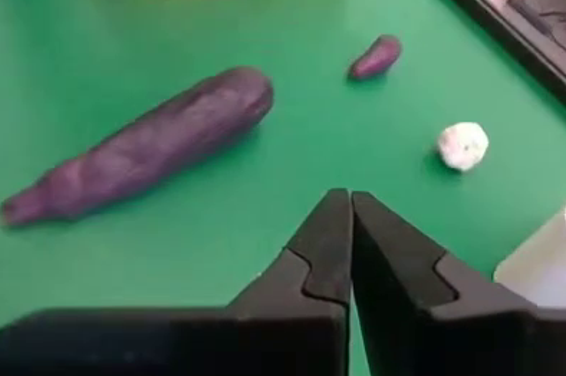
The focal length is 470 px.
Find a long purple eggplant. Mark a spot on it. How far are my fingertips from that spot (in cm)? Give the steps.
Where the fingertips would meet: at (355, 208), depth ≈ 10.9 cm
Long purple eggplant: at (142, 142), depth ≈ 24.5 cm
Forward = object depth - fingertip depth = 24.5 - 10.9 = 13.6 cm
Right of the fingertips ≈ -9.9 cm
Down from the fingertips ≈ -1.1 cm
Total distance = √(forward² + right² + down²) = √(13.6² + (-9.9)² + (-1.1)²) = 16.9 cm
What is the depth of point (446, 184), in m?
0.34
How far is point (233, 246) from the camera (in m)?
0.26
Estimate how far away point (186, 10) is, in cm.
37.0
